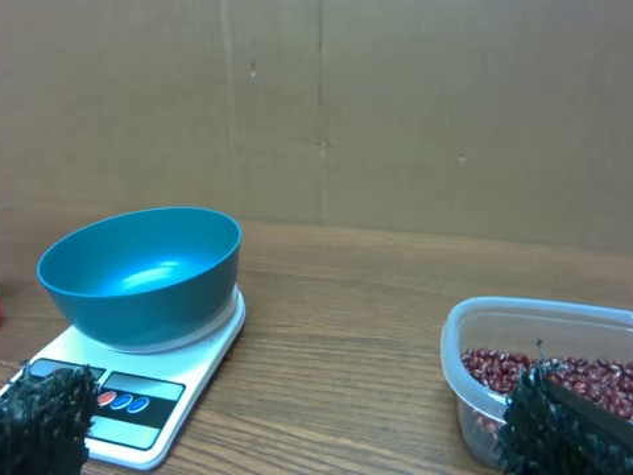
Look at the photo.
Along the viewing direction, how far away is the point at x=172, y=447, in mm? 299 mm
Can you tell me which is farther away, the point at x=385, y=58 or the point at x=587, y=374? the point at x=385, y=58
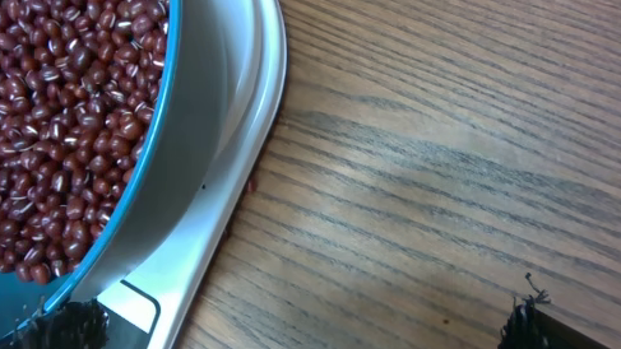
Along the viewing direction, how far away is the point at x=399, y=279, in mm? 173 mm
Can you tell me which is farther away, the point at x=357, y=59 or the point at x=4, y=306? the point at x=357, y=59
